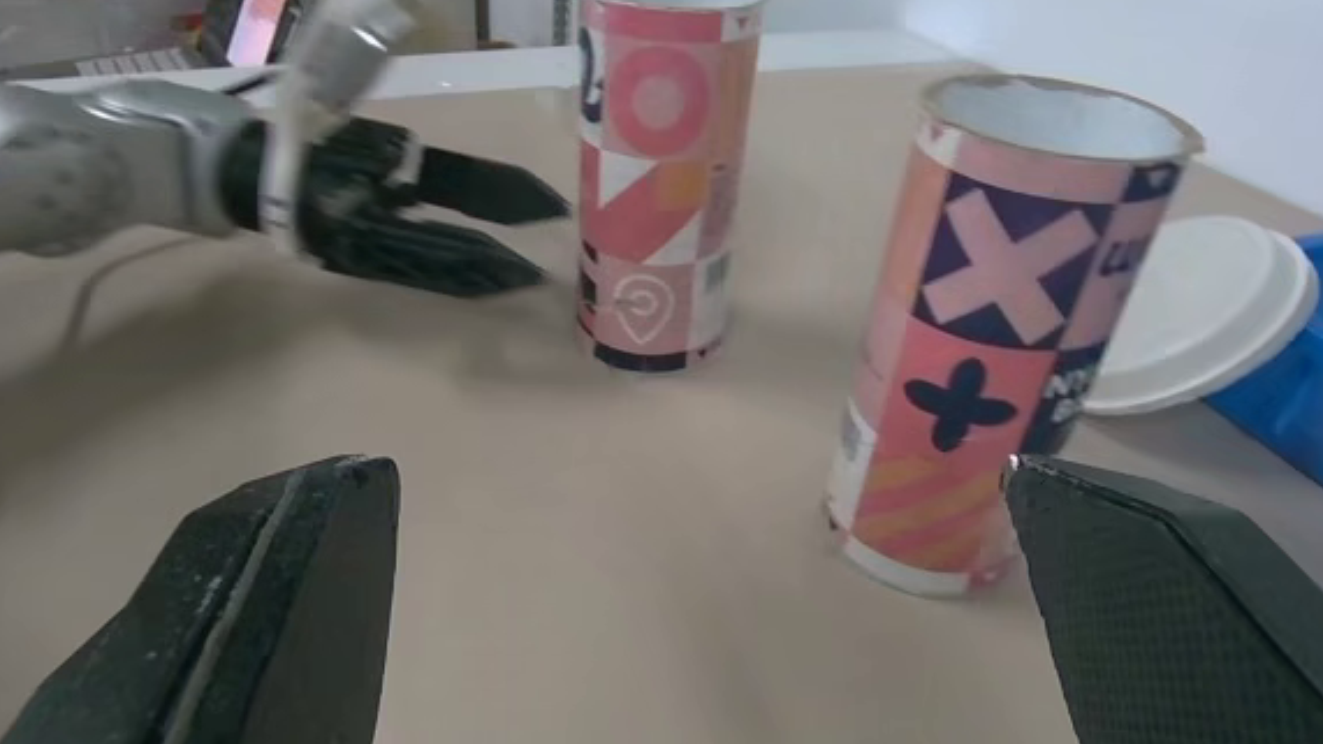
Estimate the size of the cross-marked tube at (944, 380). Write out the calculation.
Actual size ≈ 15.5 cm
Edges: (860, 567), (1078, 83)
Size in the image = sqrt((1078 - 860)^2 + (567 - 83)^2) = 531 px
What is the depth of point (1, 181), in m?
0.329
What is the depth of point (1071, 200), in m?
0.214
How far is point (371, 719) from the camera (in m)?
0.086
